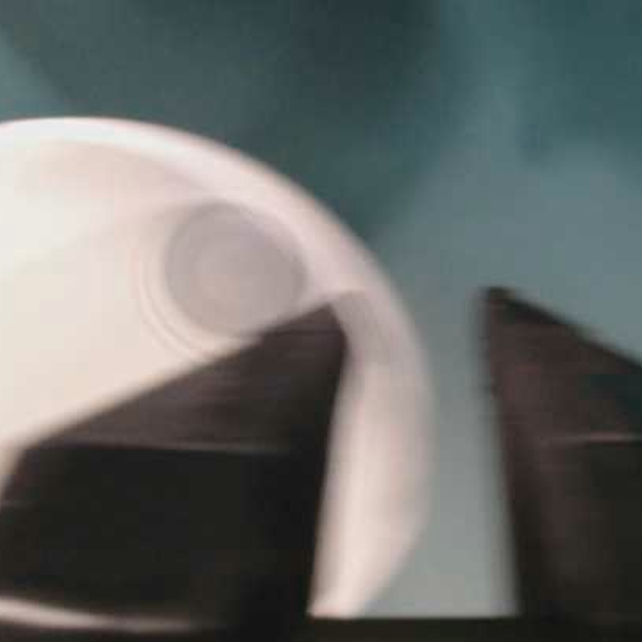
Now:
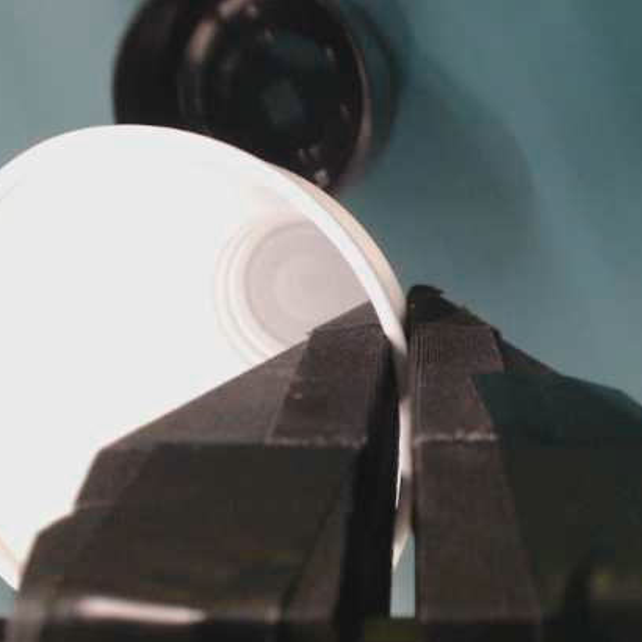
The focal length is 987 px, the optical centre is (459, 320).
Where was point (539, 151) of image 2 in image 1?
out of view
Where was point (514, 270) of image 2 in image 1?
[415, 87]
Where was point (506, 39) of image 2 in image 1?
out of view
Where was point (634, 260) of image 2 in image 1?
[625, 66]
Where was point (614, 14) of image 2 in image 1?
out of view
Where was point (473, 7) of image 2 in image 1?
out of view
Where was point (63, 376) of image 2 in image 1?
out of view
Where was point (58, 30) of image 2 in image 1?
out of view
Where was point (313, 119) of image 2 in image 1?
out of view
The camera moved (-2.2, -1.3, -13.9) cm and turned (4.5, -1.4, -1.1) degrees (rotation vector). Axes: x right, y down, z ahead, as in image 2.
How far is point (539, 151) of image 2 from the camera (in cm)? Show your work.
Same point in image 1: out of view, so can't triangulate
Estimated depth ≈ 32.1 cm
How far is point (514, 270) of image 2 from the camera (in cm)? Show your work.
Same point in image 1: (415, 87)
Lens distortion: small
With the camera's turn undone = (415, 87) rotated by (-4.5, 1.4, 1.1) degrees = (443, 167)
Shift in y = 167 - 270 = -103 px
Pixels from centre = 167 - 320 = -153 px
Depth = (focal length × move down - pixels from centre × move ahead) / shift = (987 × (-1.3) - (-153) × (-13.9)) / (-103) = (-1283.1 - 2126.7) / (-103) = -3409.8 / (-103) = 33.1 cm
